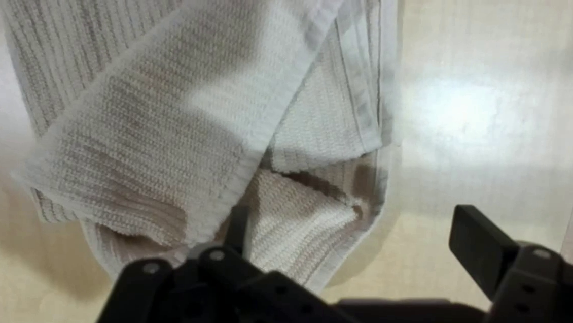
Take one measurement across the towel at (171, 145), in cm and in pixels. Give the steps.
Actual size ≈ 19.9 cm
Edges: (36, 145), (383, 145)
Size in the image = 383 − 36 = 347 px
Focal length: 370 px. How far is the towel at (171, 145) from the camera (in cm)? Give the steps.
Depth = focal length × actual size / size in the image = 370 × 19.9 / 347 = 21.2 cm
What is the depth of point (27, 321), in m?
0.28
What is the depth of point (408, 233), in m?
0.25
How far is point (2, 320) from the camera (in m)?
0.28
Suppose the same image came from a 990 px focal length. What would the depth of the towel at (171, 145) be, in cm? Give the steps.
Depth = focal length × actual size / size in the image = 990 × 19.9 / 347 = 56.8 cm
